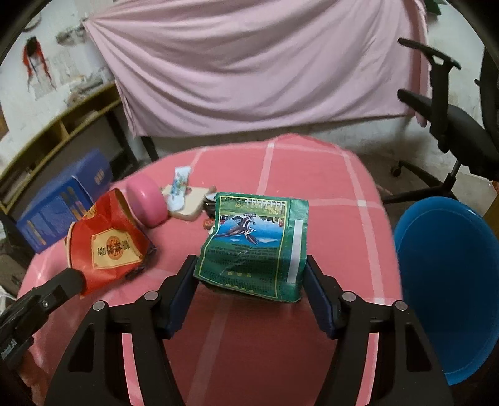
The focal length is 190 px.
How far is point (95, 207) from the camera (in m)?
0.127
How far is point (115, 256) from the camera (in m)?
0.120
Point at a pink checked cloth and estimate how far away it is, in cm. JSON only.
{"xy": [241, 351], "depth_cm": 8.7}
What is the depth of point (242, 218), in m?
0.109
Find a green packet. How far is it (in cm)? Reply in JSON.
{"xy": [253, 251], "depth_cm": 9.8}
